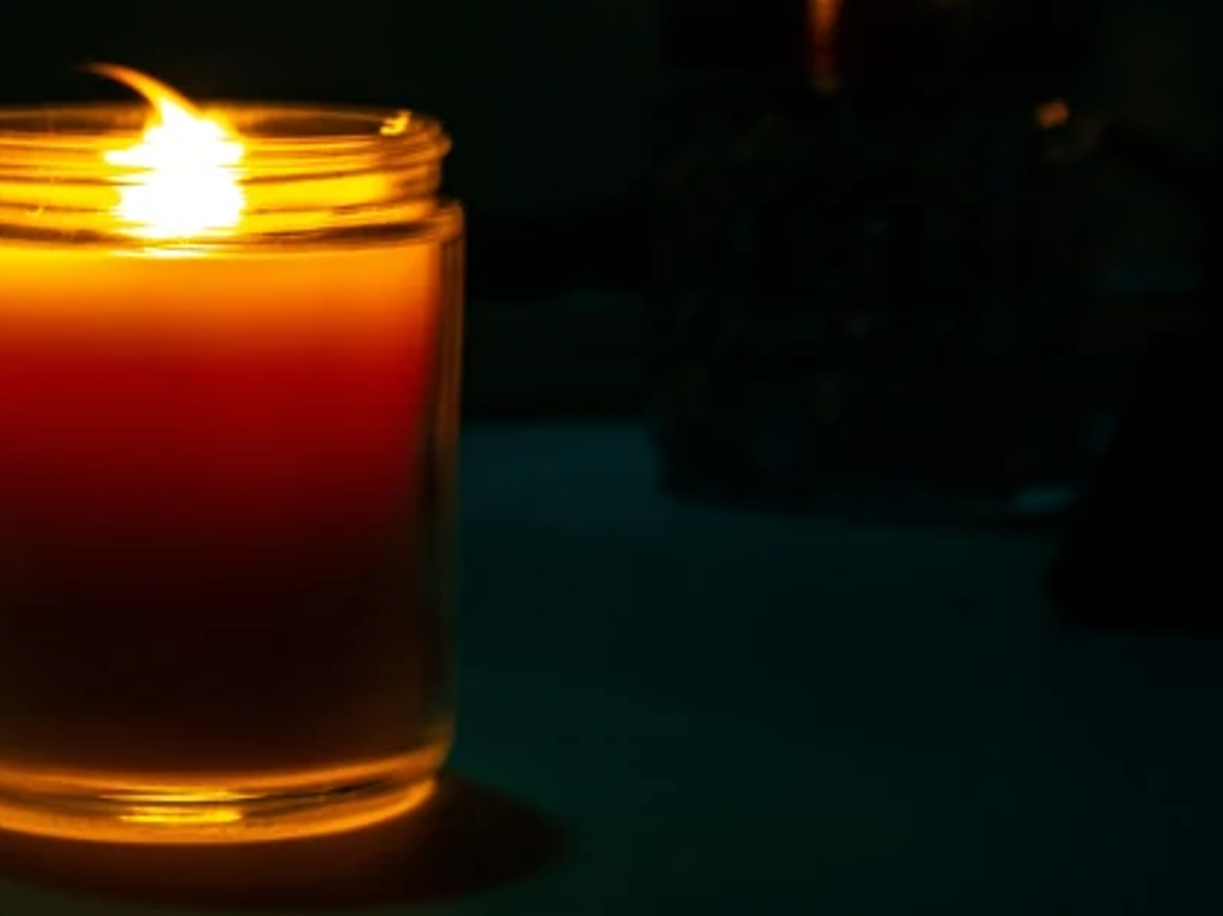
The distance from the camera to the lit candle comes out to 20.9 inches.
Side to side, the width of the candle flame is about 0.7 inches.
